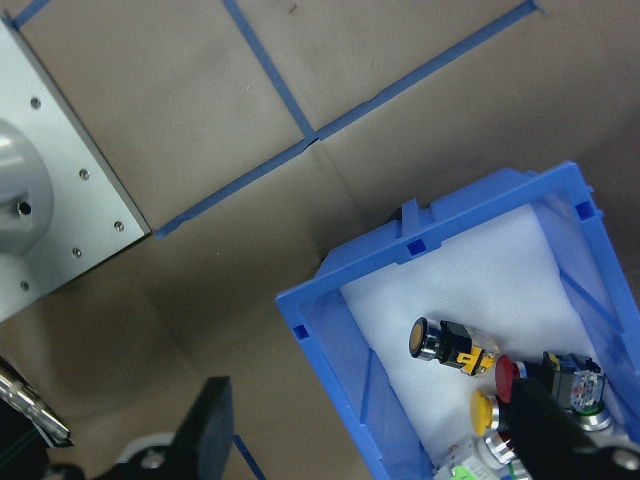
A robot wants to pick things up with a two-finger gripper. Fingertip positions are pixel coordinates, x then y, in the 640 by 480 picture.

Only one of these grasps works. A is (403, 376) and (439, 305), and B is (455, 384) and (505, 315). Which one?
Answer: B

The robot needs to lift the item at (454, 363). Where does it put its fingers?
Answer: [[438, 369], [467, 309]]

